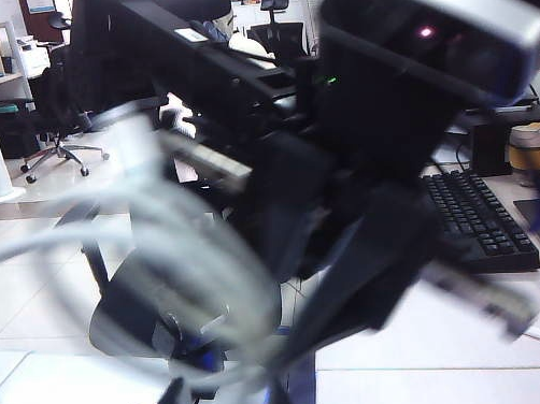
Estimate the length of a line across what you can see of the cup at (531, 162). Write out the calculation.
Real size: about 13.3 cm
Endpoints: (531, 123), (531, 185)
Size in pixels = 185 - 123 = 62 px
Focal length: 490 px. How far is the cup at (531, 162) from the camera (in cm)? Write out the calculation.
Depth = focal length * real size / size in pixels = 490 * 13.3 / 62 = 105.1 cm
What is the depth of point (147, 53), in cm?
41.8
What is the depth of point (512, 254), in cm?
74.1
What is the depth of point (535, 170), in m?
1.04
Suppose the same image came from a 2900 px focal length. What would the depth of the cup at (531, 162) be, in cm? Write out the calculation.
Depth = focal length * real size / size in pixels = 2900 * 13.3 / 62 = 622.1 cm
